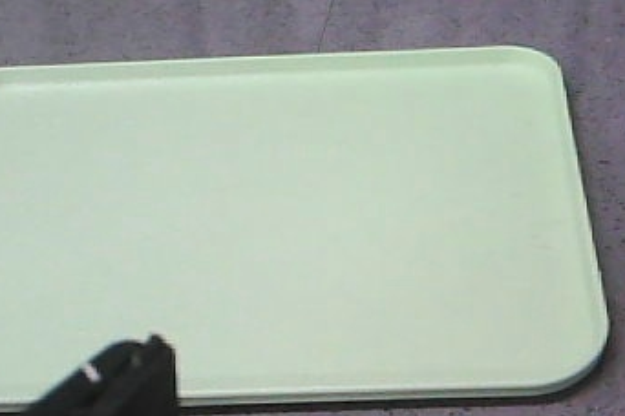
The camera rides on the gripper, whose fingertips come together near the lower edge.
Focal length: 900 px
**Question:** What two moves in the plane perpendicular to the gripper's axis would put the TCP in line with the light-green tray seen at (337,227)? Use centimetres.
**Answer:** The alignment correction needed for the light-green tray seen at (337,227) in the gripper's own frame is 5.5 centimetres to the left and 11.8 centimetres down.

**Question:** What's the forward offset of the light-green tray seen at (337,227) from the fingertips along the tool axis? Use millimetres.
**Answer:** Measured along the approach axis, the fingertips are short of the light-green tray seen at (337,227) by 301 millimetres.

